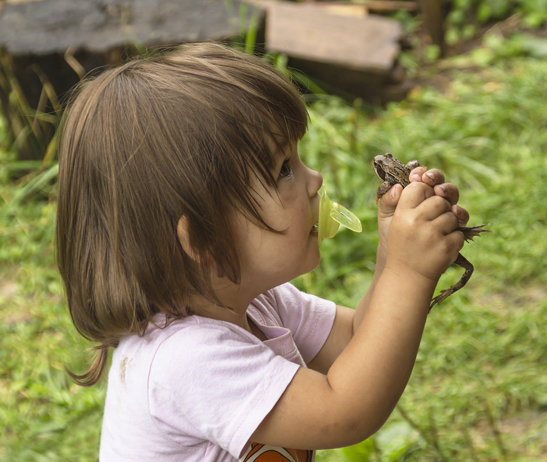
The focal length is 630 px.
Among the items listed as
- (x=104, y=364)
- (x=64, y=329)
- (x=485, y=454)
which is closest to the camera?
(x=104, y=364)

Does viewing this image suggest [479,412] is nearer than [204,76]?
No

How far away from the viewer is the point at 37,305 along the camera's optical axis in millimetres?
3186

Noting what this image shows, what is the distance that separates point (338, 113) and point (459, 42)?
1.76m

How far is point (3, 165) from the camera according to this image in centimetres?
398

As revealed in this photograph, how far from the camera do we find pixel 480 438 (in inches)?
84.1

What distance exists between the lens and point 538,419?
2.15 m

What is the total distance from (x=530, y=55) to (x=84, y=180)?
415cm

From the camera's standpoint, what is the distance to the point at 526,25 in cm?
492

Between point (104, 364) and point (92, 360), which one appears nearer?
point (104, 364)

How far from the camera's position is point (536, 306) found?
2.63m

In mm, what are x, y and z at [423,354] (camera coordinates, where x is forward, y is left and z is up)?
(2541, -603, -496)

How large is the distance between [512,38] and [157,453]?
4.44 metres

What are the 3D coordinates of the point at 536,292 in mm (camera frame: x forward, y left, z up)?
(2762, -1152, -267)

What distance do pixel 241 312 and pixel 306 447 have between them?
1.14 feet

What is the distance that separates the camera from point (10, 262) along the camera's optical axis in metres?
3.51

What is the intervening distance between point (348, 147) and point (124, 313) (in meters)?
2.57

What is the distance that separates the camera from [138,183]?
4.10 feet

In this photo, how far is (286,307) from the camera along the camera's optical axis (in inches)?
67.4

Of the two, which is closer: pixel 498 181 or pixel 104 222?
pixel 104 222

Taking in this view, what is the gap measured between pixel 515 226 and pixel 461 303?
625mm

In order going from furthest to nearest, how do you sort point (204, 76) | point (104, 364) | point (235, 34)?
point (235, 34) → point (104, 364) → point (204, 76)

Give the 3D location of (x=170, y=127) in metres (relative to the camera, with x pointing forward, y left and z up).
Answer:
(1.24, 0.20, 0.20)
